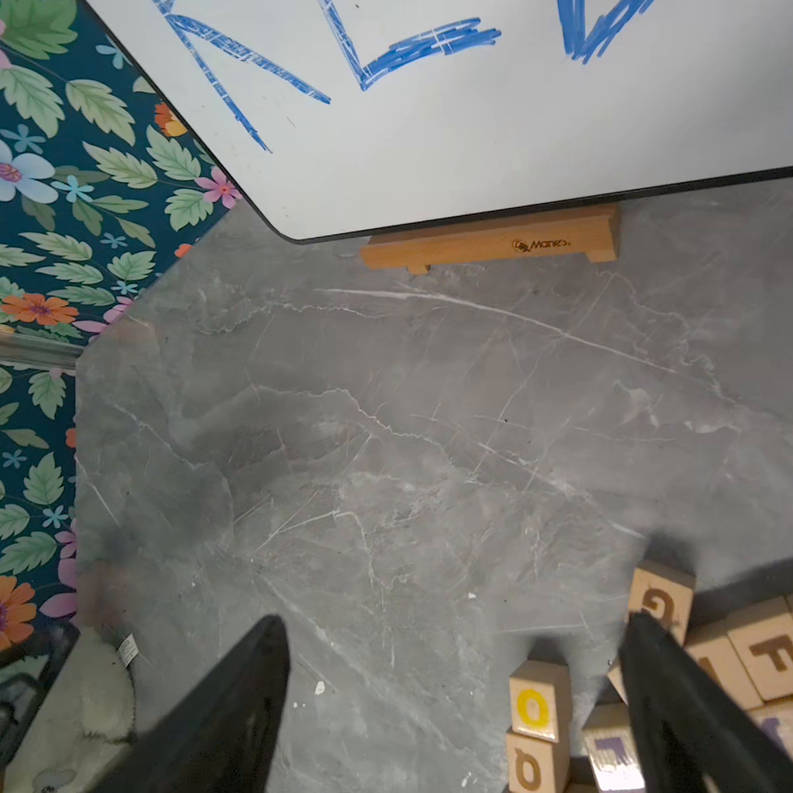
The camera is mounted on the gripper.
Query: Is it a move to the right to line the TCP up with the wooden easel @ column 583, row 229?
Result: Yes.
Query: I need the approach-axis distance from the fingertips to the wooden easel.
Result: Approx. 205 mm.
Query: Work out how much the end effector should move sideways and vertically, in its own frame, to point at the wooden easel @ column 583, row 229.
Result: Right: 79 mm and up: 49 mm.
